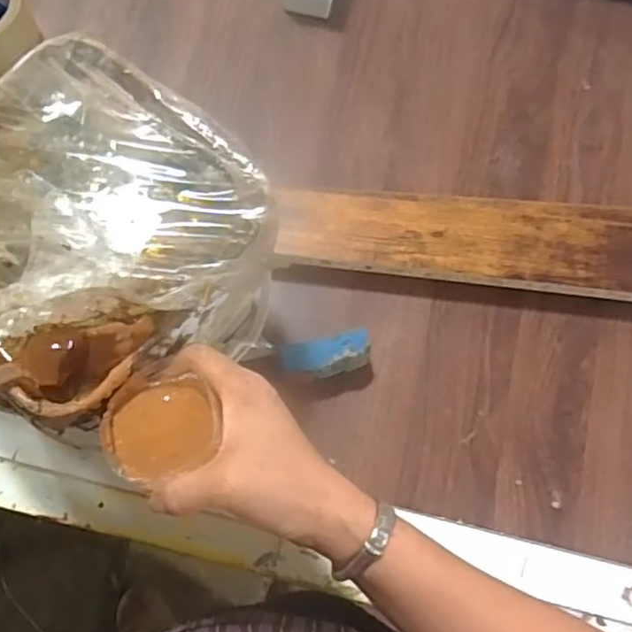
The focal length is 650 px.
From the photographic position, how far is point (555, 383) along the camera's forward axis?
0.569 m

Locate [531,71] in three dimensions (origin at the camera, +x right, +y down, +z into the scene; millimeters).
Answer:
(198, -230, 672)

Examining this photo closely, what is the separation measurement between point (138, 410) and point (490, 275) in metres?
0.326

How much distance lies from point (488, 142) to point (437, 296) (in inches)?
6.45

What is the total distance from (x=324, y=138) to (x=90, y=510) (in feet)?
1.288

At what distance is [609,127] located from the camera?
2.143 ft

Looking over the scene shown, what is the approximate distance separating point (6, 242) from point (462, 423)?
0.375 m

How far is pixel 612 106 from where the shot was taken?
0.663 metres

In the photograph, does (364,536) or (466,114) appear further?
(466,114)

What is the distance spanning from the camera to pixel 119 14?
25.43 inches

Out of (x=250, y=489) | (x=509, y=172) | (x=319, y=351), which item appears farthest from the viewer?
(x=509, y=172)

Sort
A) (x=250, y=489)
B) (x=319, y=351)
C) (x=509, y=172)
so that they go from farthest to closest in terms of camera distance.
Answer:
(x=509, y=172)
(x=319, y=351)
(x=250, y=489)

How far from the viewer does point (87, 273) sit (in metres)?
0.319

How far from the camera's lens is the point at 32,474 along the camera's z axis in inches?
19.87

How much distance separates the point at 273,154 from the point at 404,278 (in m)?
0.170

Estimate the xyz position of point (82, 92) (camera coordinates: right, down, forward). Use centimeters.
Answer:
(-15.0, -14.0, 40.5)

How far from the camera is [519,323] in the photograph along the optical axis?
1.913 feet

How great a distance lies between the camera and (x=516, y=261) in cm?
56.6

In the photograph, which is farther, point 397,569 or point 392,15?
point 392,15

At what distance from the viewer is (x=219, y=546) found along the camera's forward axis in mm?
502

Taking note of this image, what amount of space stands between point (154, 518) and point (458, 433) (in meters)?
0.257

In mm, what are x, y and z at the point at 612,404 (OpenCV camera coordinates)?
(236, 75, 569)

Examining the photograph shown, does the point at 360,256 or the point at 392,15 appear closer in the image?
the point at 360,256
